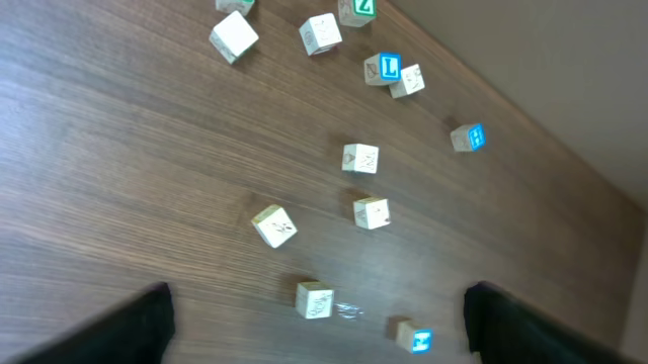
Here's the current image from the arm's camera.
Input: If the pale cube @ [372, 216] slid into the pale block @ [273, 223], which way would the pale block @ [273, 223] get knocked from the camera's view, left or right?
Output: Left
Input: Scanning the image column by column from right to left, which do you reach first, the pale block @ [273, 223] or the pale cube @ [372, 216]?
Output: The pale cube
